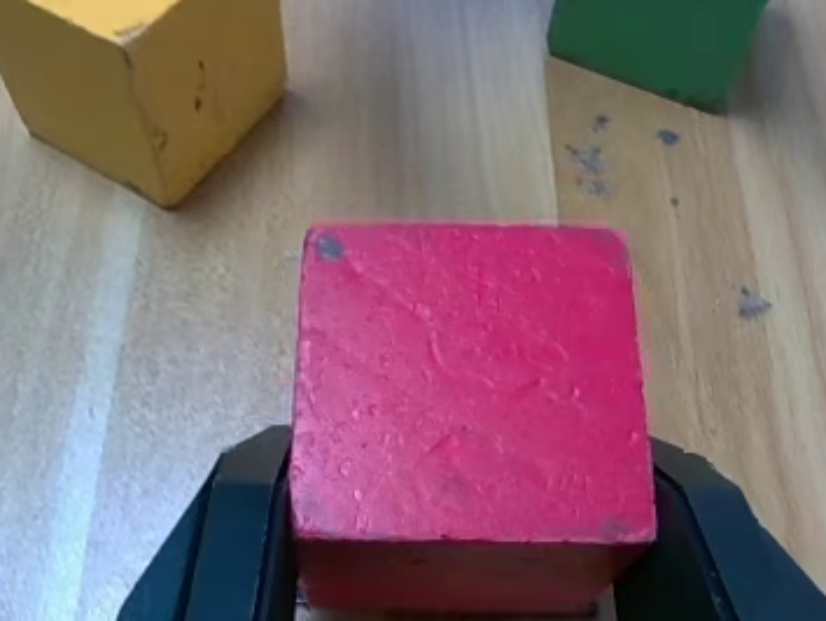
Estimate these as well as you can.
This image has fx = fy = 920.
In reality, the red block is 38mm wide.
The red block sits 101mm from the camera.
